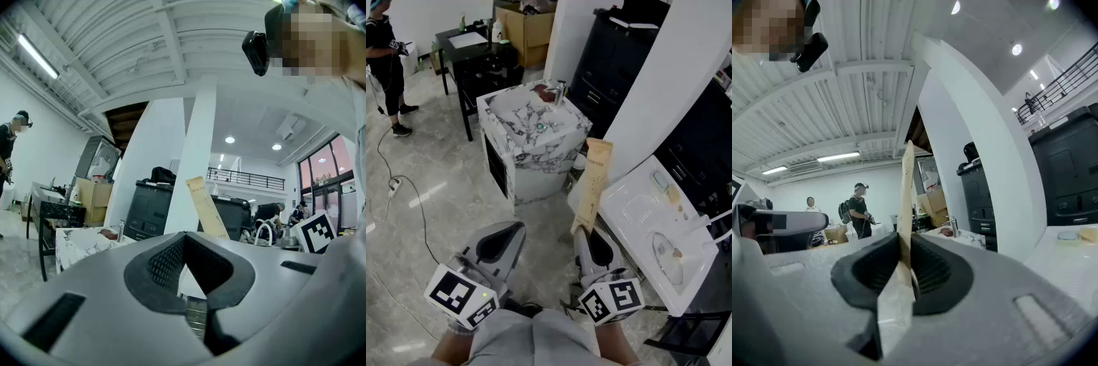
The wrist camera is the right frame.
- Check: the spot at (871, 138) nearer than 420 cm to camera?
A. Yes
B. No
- A
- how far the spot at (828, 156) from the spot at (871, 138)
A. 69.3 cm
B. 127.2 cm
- B
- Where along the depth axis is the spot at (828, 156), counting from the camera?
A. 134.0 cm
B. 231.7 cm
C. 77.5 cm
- B
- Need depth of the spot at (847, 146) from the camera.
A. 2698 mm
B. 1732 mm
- A
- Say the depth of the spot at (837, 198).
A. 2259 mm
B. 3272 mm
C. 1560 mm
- B
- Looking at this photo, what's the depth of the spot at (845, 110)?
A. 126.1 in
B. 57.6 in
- B
